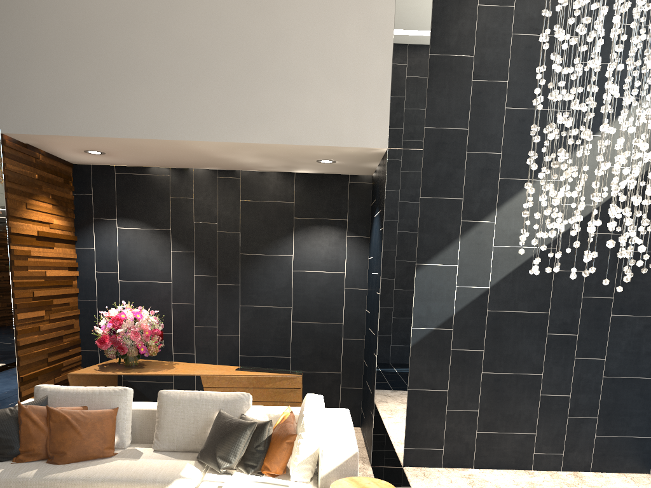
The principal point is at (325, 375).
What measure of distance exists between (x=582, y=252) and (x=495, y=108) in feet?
4.69

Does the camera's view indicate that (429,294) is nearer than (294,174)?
Yes

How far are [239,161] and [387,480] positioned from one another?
337 centimetres

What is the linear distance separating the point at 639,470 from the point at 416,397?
2.23 metres

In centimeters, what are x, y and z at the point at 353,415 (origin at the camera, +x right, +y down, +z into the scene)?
(32, 47, 635)

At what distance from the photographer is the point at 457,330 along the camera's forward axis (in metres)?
4.88

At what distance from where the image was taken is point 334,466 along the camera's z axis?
11.4 ft

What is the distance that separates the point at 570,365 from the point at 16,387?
500 centimetres

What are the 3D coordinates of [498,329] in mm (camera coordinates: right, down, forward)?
(1537, -411, 4880)

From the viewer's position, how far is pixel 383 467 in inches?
200

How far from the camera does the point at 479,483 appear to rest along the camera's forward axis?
15.6 feet

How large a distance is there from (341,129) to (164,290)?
8.76 feet

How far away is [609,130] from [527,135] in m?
1.61

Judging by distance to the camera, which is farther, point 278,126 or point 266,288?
point 266,288

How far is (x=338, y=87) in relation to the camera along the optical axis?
14.8 ft

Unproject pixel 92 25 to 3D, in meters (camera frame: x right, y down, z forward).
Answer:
(-1.87, -2.80, 4.39)

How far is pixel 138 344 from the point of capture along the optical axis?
17.7 feet

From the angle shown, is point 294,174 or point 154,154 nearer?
point 154,154

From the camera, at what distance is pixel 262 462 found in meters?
3.66

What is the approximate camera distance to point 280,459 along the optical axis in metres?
3.59

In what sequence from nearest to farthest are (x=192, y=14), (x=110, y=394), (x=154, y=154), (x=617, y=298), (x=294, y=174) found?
(x=110, y=394)
(x=192, y=14)
(x=617, y=298)
(x=154, y=154)
(x=294, y=174)

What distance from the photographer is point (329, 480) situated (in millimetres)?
3480

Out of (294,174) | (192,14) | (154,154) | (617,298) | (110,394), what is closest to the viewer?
(110,394)
